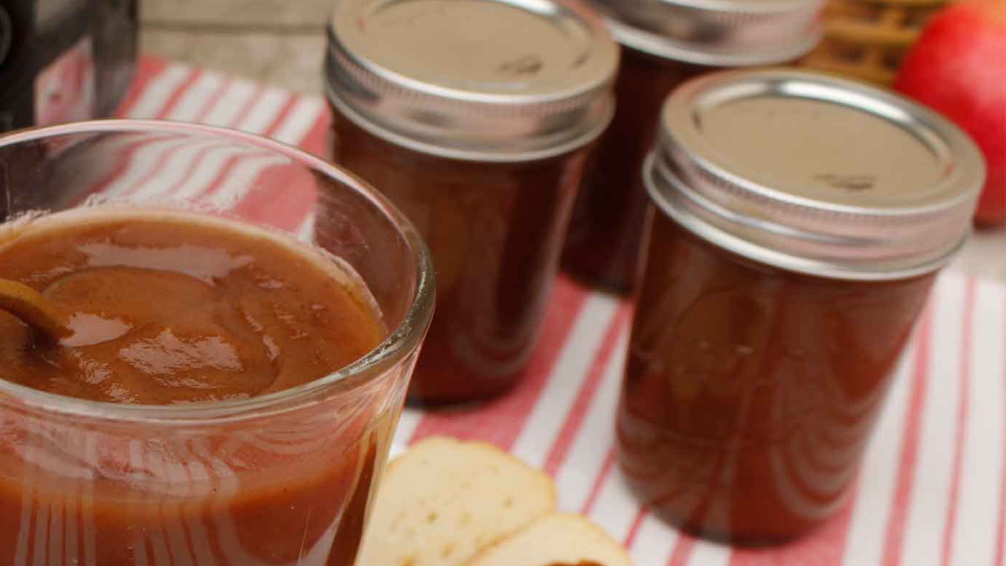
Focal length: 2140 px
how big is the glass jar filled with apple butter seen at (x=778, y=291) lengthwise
106 mm.
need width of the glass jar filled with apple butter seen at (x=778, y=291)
62 mm.
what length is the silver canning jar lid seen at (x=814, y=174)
71 mm.
